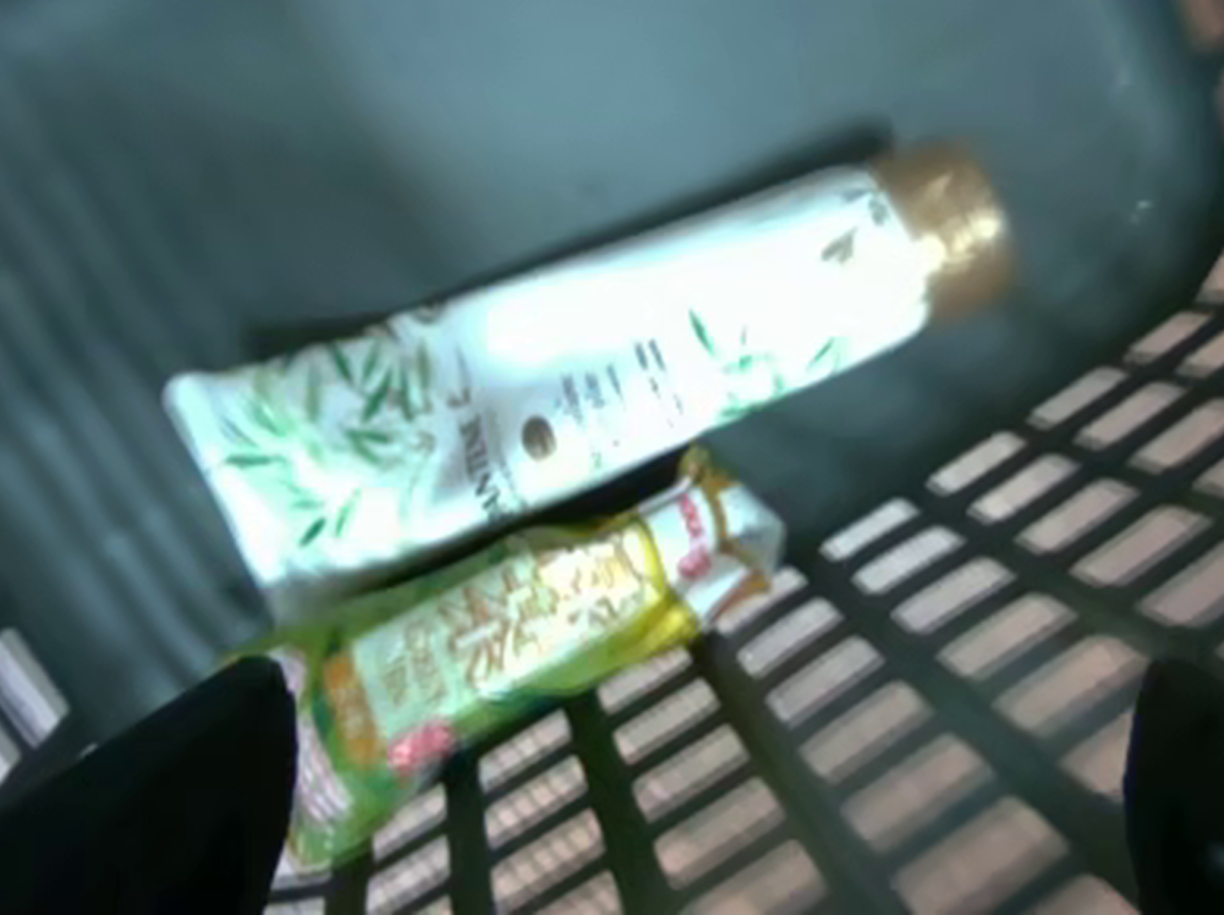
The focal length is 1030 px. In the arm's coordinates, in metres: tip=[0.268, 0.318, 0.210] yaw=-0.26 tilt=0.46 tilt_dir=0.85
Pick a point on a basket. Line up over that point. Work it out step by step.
Basket: pixel (335, 67)
Going straight down, the gripper lands at: (548, 454)
Gap right in the picture ≈ -0.055 m
Gap up in the picture ≈ 0.099 m
Picture right, in the arm's axes = (cos(yaw), sin(yaw)) = (cos(-0.26), sin(-0.26)) = (0.966, -0.257)
Picture up, in the arm's axes = (-sin(yaw), cos(yaw)) = (0.257, 0.966)
Move = gap right × picture right + gap up × picture up = -0.055 × (0.966, -0.257) + 0.099 × (0.257, 0.966) = (-0.028, 0.110) m
Target = tip + move = (0.268, 0.318) + (-0.028, 0.110) = (0.240, 0.428) m
Length of the move = √((-0.028)² + 0.110²) = 0.114 m
Lined up to begin with (within 0.02 m)? 0.114 ≥ 0.02, so no
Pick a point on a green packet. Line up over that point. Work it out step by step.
Green packet: pixel (448, 652)
Going straight down, the gripper lands at: (548, 454)
Gap right in the picture ≈ -0.024 m
Gap up in the picture ≈ -0.041 m
Picture right, in the arm's axes = (cos(yaw), sin(yaw)) = (cos(-0.26), sin(-0.26)) = (0.966, -0.257)
Picture up, in the arm's axes = (-sin(yaw), cos(yaw)) = (0.257, 0.966)
Move = gap right × picture right + gap up × picture up = -0.024 × (0.966, -0.257) + (-0.041) × (0.257, 0.966) = (-0.034, -0.033) m
Target = tip + move = (0.268, 0.318) + (-0.034, -0.033) = (0.234, 0.285) m
Length of the move = √((-0.034)² + (-0.033)²) = 0.047 m
Lined up to begin with (within 0.02 m)? 0.047 ≥ 0.02, so no
